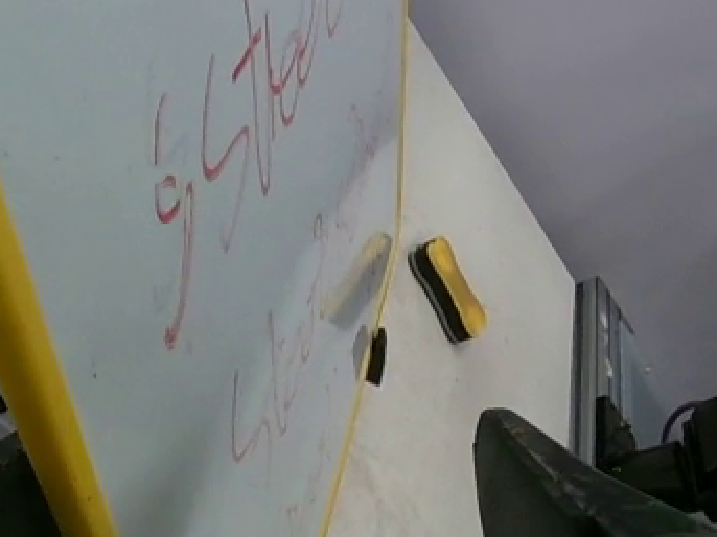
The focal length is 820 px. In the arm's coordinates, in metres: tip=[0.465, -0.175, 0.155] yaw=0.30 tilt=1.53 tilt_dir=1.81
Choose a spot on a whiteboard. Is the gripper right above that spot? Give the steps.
Whiteboard: at (134, 26)
Where the gripper would land: (201, 457)
Gap right in the picture ≈ -0.062 m
Gap up in the picture ≈ 0.026 m
Picture right, in the arm's axes = (cos(yaw), sin(yaw)) = (cos(0.30), sin(0.30)) = (0.955, 0.296)
Picture up, in the arm's axes = (-sin(yaw), cos(yaw)) = (-0.296, 0.955)
Move = gap right × picture right + gap up × picture up = -0.062 × (0.955, 0.296) + 0.026 × (-0.296, 0.955) = (-0.067, 0.006) m
New position = tip + move = (0.465, -0.175) + (-0.067, 0.006) = (0.398, -0.169) m
Distance to move = √((-0.067)² + 0.006²) = 0.067 m
Lined up (within 0.02 m)? 0.067 ≥ 0.02, so no
